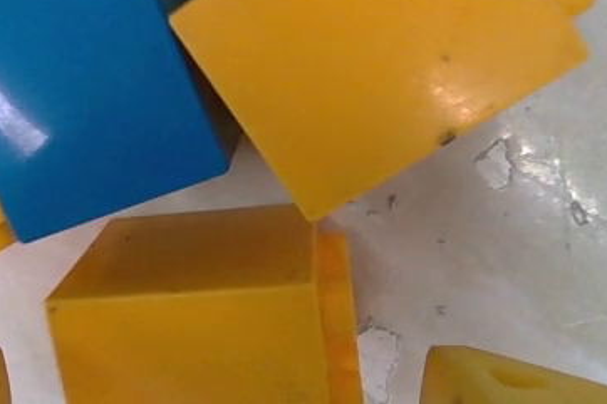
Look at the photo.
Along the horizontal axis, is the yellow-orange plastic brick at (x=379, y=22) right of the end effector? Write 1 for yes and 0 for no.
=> 1
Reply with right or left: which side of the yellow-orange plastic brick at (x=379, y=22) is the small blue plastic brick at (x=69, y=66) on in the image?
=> left
